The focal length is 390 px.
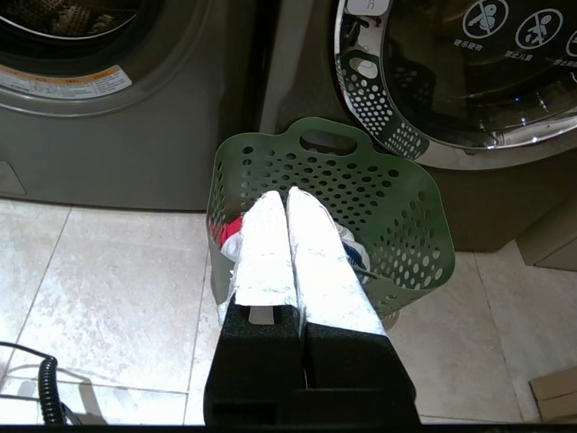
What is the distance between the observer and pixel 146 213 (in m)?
0.914

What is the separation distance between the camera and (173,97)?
26.24 inches

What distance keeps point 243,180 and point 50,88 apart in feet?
1.255

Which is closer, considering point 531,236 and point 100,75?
point 100,75

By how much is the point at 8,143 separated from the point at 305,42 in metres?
0.591

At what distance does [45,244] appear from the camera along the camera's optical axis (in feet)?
2.692

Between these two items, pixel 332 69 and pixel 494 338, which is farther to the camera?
pixel 494 338

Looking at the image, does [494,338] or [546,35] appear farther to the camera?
[494,338]

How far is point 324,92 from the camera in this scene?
64.0 cm

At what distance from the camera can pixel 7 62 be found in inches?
24.21

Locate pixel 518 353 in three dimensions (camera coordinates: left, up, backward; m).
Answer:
(-0.506, -0.303, -0.911)

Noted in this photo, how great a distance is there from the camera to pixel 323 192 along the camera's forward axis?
815mm

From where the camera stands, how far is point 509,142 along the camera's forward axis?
70.0 centimetres

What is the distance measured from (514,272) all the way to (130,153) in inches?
37.66

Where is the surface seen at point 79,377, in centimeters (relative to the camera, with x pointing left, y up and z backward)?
(38.8, -29.9, -69.3)

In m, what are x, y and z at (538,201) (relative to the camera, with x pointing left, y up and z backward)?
(-0.520, 0.032, -0.866)

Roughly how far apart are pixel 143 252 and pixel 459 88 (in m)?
0.693

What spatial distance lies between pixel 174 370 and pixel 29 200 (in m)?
0.530

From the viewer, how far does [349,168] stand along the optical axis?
758mm

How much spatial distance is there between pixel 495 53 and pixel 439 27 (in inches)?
3.89

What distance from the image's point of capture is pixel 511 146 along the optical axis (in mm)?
699
